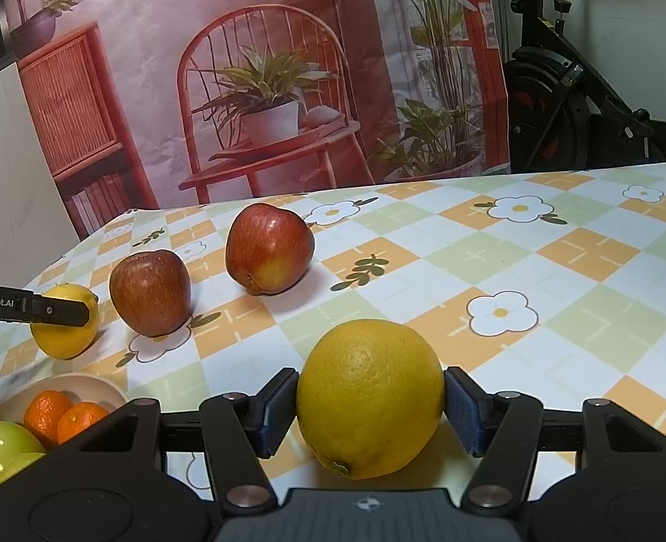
Q: What depth does the camera see the exercise bike at 553,115 at? [cm] Answer in JSON.
A: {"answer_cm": 104.0}
Q: What depth does the camera see the cream bowl at 90,387 at? [cm] Answer in JSON.
A: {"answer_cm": 21.2}
Q: What depth does the camera see the larger orange-yellow citrus at 370,398 at? [cm] Answer in JSON.
A: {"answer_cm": 11.5}
Q: What depth does the camera see point 624,281 at? [cm] Answer in JSON.
A: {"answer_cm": 20.3}
Q: What depth does the camera see point 160,157 at? [cm] Answer in JSON.
A: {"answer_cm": 85.0}
Q: What depth does the camera see point 221,438 at? [cm] Answer in JSON.
A: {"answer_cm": 7.6}
Q: Could you estimate how far point 652,40 is from the camera? [cm] Answer in JSON.
A: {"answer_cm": 82.2}
Q: quick q: point 519,157 farther from cam than point 404,511? Answer in JSON.
A: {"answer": true}
